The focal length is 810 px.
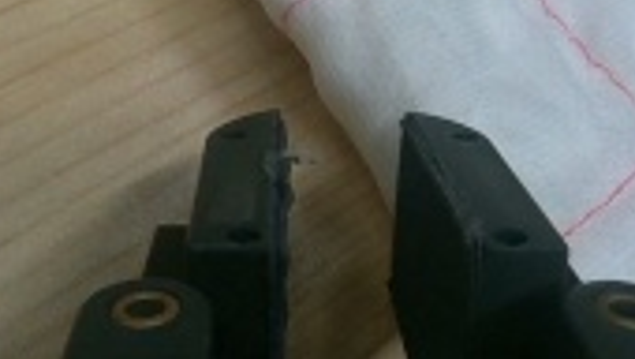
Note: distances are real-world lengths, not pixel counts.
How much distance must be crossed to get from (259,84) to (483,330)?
62 mm

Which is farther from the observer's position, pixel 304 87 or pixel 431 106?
pixel 304 87

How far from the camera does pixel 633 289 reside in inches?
2.94

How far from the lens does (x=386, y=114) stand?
0.339ft

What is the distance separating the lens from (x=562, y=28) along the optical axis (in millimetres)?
127

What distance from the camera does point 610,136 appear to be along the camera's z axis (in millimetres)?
116

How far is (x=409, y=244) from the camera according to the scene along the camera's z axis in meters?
0.090

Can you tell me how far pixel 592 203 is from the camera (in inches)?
4.23

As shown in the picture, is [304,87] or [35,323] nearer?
[35,323]

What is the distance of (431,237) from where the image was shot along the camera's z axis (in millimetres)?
83

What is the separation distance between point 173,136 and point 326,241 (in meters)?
0.027

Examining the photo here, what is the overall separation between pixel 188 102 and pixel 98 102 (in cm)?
1.3

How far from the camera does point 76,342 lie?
0.066 metres

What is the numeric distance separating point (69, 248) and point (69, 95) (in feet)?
0.078

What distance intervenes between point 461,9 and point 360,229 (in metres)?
0.034

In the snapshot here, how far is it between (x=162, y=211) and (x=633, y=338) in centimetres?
6.5

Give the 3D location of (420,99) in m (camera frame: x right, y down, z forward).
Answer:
(0.013, -0.010, 0.104)

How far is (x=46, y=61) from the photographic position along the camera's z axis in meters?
0.117

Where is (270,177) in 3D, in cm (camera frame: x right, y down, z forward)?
(-0.5, 0.0, 8.6)

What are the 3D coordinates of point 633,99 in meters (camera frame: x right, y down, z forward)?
(0.047, -0.012, 0.125)
